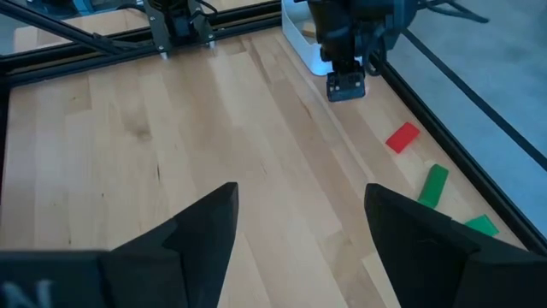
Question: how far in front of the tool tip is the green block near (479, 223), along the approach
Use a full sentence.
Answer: For the fingertips to be even with the green block near (479, 223), the arm must advance 26.0 centimeters.

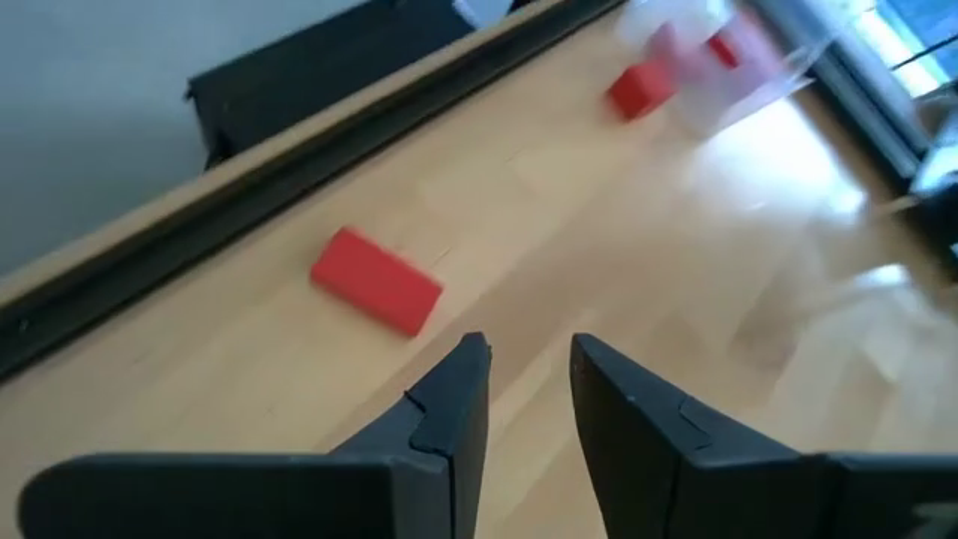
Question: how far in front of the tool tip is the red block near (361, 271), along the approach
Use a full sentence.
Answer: For the fingertips to be even with the red block near (361, 271), the arm must advance 12.9 centimeters.

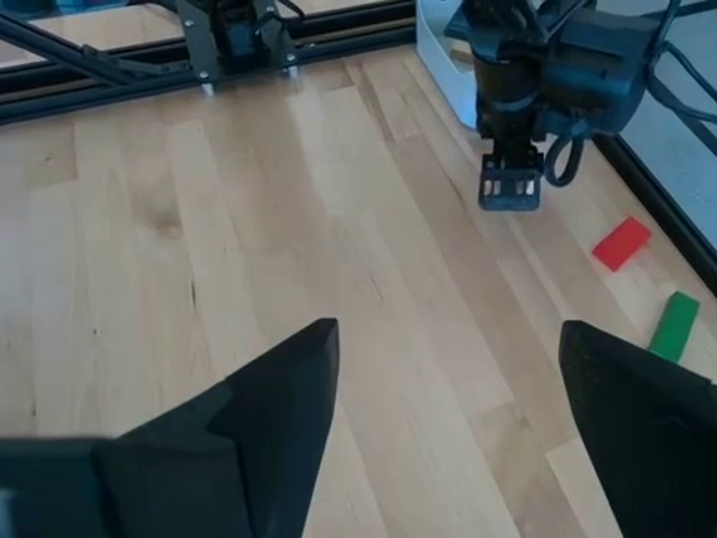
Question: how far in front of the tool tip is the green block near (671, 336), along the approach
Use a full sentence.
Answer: For the fingertips to be even with the green block near (671, 336), the arm must advance 30.1 centimeters.

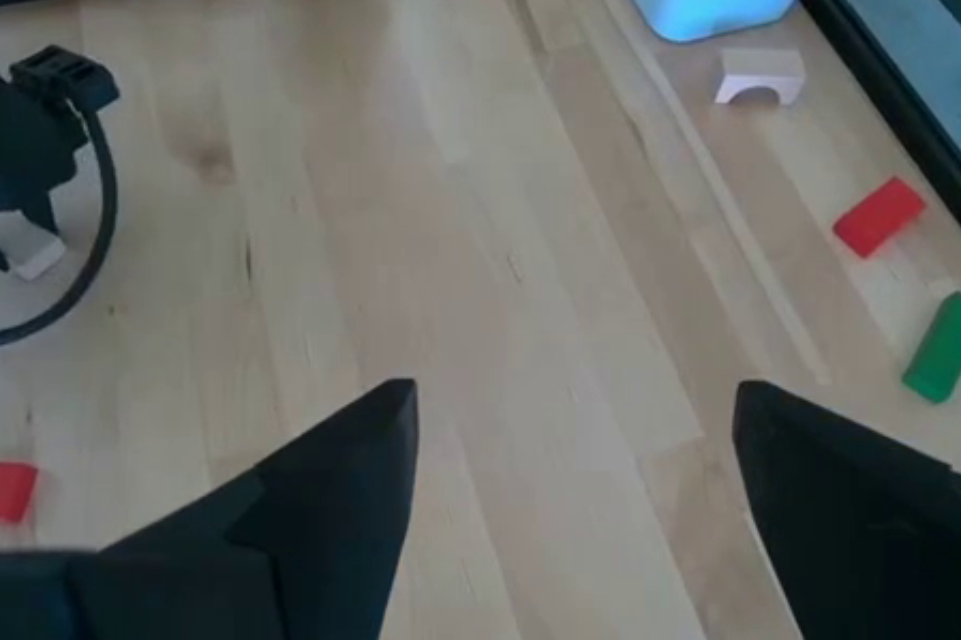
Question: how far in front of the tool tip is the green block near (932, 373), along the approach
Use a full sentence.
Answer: For the fingertips to be even with the green block near (932, 373), the arm must advance 29.1 centimeters.

